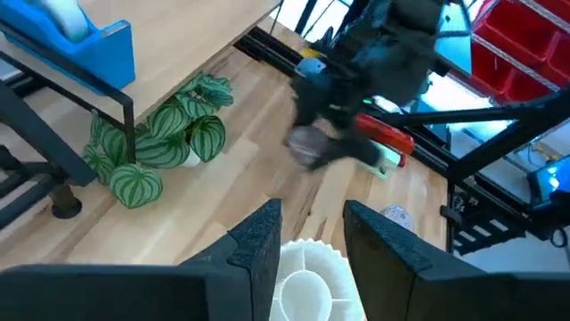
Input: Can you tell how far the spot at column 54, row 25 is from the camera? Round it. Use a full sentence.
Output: In camera coordinates, the spot at column 54, row 25 has a depth of 25cm.
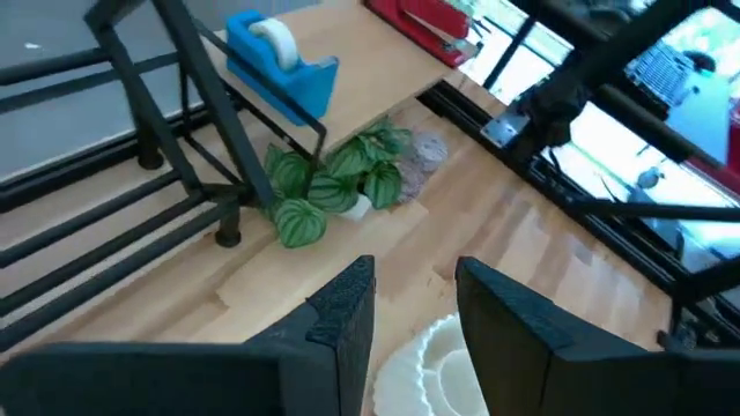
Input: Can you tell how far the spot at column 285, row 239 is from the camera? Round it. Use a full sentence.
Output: In camera coordinates, the spot at column 285, row 239 has a depth of 41cm.
